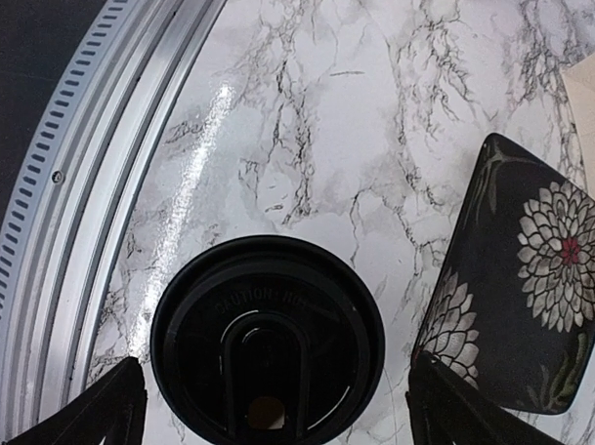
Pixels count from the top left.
Which way should the end effector shift to line up with the black floral plate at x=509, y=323, left or right?
Answer: right
How far forward is the round black lid, measured from the fingertips along where the gripper points? (in centimeters) Leave out the unit.
Answer: 1.5
Relative to the gripper, how far over to the left or right is the round black lid? (in centimeters)
Answer: left 0.3
